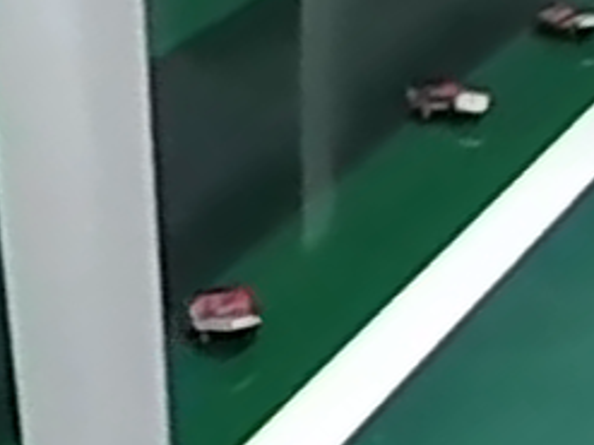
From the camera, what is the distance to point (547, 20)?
3.977 ft

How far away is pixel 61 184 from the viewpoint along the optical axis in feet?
1.968

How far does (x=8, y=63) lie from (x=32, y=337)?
0.106 m

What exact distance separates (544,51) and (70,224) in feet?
2.177

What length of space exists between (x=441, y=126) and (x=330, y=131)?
46.4 centimetres

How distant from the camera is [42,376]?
2.093 feet

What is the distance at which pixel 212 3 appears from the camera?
1683mm

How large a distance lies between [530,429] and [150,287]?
0.263m

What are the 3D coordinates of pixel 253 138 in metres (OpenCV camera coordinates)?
(-0.042, -0.082, 1.721)

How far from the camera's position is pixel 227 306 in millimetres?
904

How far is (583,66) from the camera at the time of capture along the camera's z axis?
119.7cm

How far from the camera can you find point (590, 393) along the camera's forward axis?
832 millimetres

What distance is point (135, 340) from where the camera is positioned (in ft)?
2.084

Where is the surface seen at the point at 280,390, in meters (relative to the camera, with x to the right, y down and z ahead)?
(-0.009, 0.086, 0.899)

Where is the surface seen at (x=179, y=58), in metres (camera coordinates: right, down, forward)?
(-0.114, -0.159, 1.730)

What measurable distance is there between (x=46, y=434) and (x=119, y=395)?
3.2 cm

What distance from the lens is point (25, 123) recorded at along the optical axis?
1.940ft
